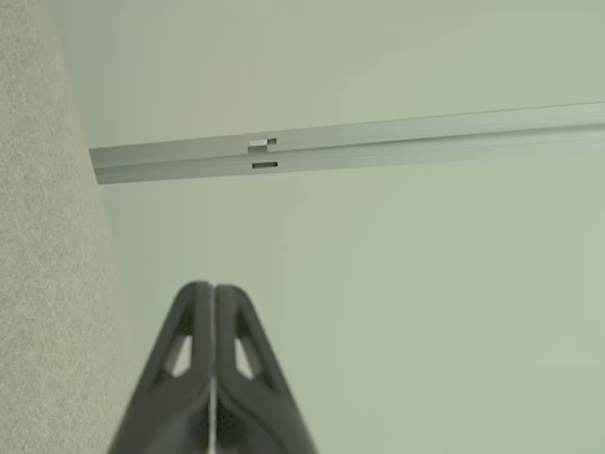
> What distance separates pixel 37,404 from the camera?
25.4 centimeters
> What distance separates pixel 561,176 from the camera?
83.8 centimeters
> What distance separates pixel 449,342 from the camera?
100.4 centimeters
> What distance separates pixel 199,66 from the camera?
68.8 centimeters
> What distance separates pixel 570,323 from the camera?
100.2 centimeters
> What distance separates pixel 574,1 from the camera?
70.0 centimeters
